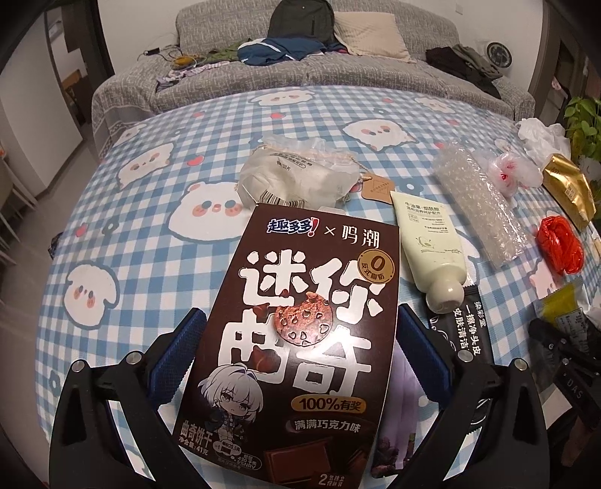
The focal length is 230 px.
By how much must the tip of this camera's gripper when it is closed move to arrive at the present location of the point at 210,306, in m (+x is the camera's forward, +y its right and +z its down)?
(0.025, -0.064, 0.008)

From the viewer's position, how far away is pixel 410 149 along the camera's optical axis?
10.23 inches

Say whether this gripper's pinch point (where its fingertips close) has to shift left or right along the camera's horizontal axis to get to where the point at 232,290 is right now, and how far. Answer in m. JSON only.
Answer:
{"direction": "left", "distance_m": 0.033}

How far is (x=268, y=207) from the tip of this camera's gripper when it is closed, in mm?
62

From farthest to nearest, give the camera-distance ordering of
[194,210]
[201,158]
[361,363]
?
[201,158] → [194,210] → [361,363]

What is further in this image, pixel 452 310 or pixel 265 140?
pixel 265 140

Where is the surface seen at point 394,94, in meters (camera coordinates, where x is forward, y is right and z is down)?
(0.383, 0.203, -0.325)

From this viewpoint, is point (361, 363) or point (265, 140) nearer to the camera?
point (361, 363)

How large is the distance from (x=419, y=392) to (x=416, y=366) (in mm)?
68

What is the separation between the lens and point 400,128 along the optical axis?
0.291 metres

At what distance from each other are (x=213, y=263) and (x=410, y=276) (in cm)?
15.5

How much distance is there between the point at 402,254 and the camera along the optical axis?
17.4 cm

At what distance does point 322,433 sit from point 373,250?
95 millimetres

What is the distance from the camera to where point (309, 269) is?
116 millimetres

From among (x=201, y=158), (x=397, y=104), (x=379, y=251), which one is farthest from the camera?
(x=397, y=104)

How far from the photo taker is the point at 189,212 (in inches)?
8.14

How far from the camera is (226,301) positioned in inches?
4.23

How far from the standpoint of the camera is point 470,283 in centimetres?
15.8

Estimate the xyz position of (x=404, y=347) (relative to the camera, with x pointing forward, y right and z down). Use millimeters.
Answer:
(94, 50, 47)

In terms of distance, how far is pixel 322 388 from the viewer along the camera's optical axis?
0.277ft

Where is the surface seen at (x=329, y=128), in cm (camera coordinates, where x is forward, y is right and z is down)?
(28.4, 4.2, -16.2)

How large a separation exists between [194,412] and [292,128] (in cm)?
31.6

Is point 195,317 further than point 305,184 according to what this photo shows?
No

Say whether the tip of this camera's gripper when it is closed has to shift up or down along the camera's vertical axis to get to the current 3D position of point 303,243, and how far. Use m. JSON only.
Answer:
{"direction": "up", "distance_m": 0.037}

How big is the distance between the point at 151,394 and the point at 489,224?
257 mm

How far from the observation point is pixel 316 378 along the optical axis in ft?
0.286

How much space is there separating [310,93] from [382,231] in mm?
363
